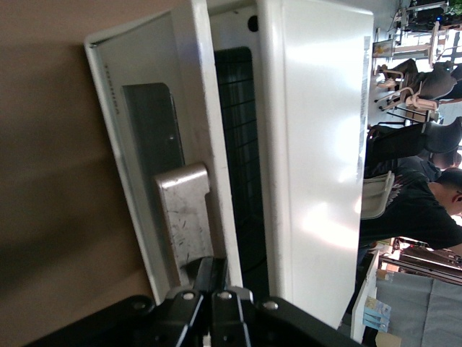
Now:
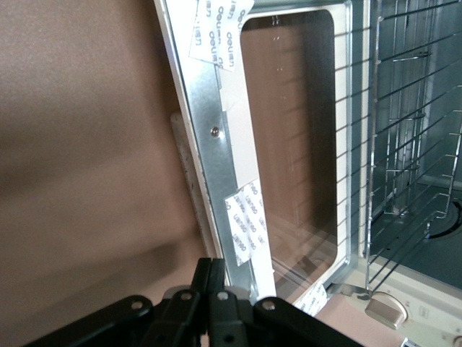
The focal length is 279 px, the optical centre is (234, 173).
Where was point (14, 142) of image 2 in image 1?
out of view
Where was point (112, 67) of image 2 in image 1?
out of view
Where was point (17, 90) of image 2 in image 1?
out of view
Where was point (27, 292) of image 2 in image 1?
out of view
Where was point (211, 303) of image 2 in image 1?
on the gripper
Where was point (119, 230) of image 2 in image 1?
out of view
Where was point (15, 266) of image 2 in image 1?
out of view
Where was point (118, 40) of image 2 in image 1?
out of view
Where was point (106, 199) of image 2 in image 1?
out of view
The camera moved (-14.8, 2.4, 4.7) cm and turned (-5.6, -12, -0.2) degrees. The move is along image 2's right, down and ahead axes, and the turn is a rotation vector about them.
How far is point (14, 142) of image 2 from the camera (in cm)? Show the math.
Same point in image 1: out of view, so can't triangulate
Depth by eye ≈ 11.9 cm
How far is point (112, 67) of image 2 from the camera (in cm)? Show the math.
Same point in image 1: out of view, so can't triangulate
Depth by eye ≈ 13.9 cm
